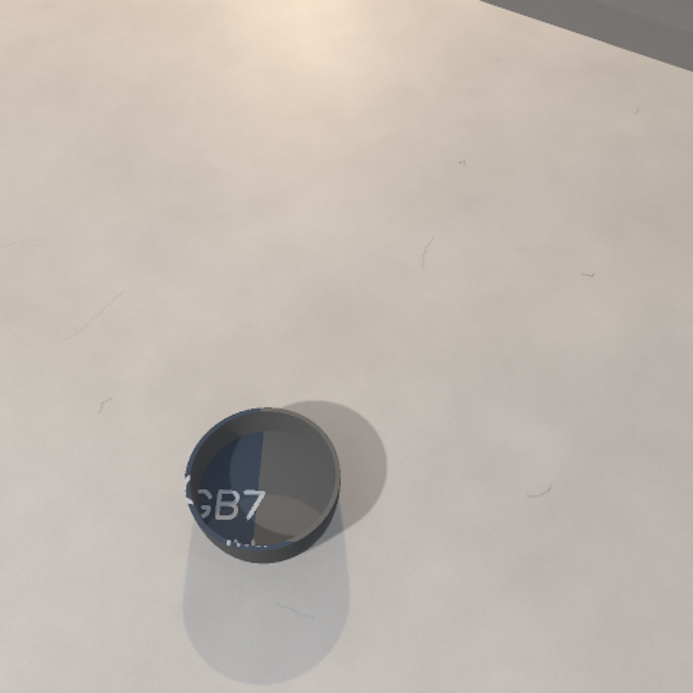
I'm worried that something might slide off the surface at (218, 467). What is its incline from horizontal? 1 deg.
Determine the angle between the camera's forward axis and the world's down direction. 33 deg.
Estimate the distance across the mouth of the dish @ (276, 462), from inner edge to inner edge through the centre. 2 in.
